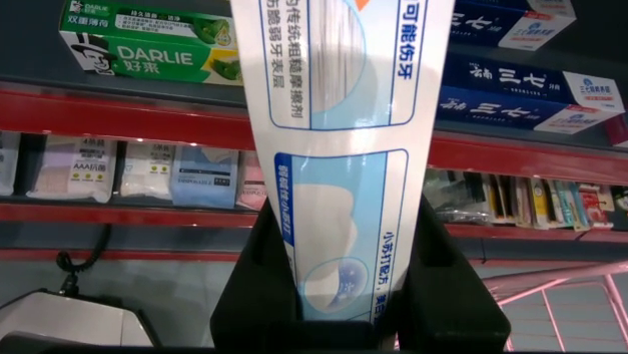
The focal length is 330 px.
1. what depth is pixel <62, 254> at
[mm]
Somewhere near 920 mm.
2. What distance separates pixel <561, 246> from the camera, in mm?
Looks like 1320 mm.
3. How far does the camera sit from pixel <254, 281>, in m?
Pixel <254, 281> sits about 0.077 m away.
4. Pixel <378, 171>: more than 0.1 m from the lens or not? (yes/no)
no
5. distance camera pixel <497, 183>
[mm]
Around 856 mm.
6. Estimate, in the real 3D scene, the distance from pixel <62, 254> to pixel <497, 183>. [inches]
Approximately 47.8 in.
